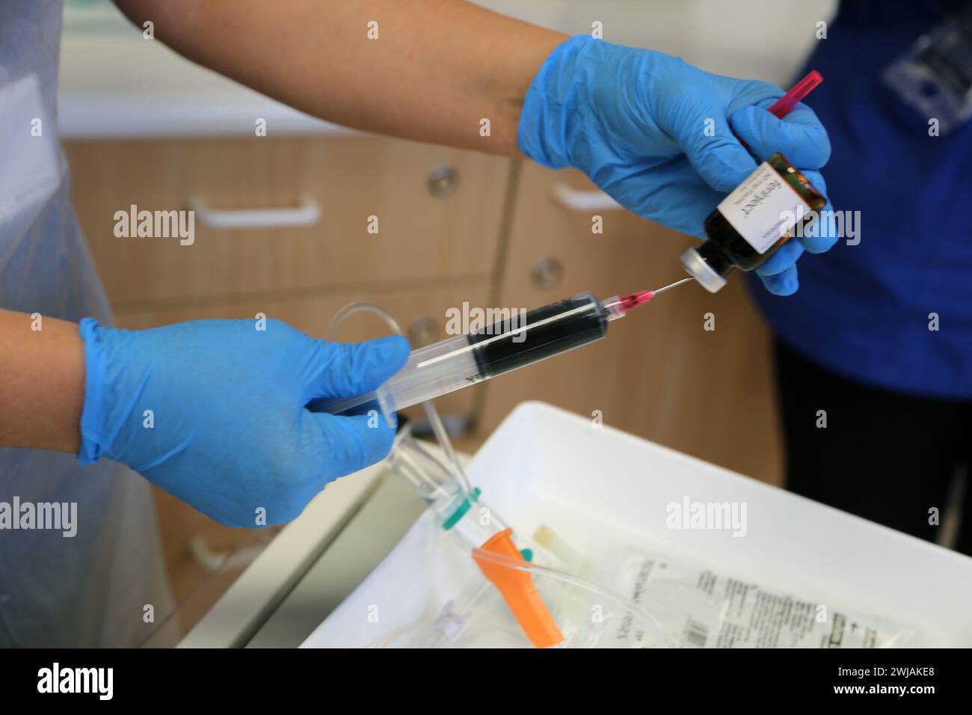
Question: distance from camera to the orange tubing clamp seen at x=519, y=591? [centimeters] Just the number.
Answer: 57.2

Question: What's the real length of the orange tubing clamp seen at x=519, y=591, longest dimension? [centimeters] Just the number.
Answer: 5.0

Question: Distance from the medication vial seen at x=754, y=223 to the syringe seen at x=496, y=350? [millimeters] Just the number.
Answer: 113

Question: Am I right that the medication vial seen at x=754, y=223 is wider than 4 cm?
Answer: No.

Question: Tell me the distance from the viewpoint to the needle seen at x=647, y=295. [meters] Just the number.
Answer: 0.577

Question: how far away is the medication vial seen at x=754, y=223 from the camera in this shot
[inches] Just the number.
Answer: 21.6

